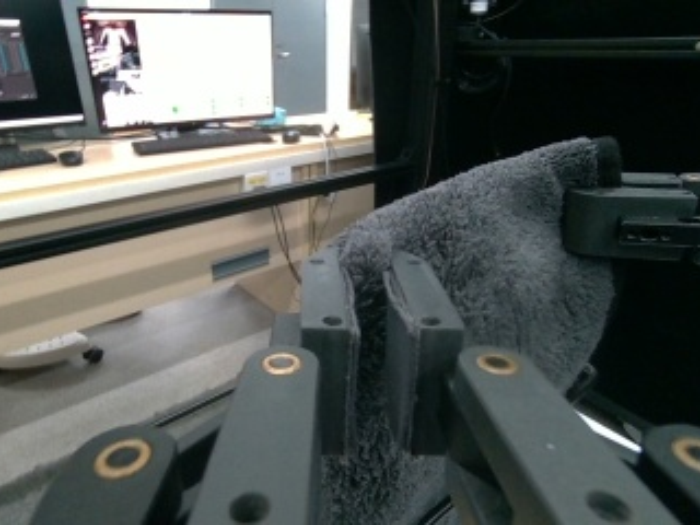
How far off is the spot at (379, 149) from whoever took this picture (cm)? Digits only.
137.5
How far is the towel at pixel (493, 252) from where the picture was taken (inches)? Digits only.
6.1
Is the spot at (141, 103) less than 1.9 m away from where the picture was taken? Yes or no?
Yes.
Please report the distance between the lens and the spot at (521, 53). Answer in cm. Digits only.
122.2
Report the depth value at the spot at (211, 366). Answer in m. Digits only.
1.599
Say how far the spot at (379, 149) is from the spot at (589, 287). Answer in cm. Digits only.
123.9
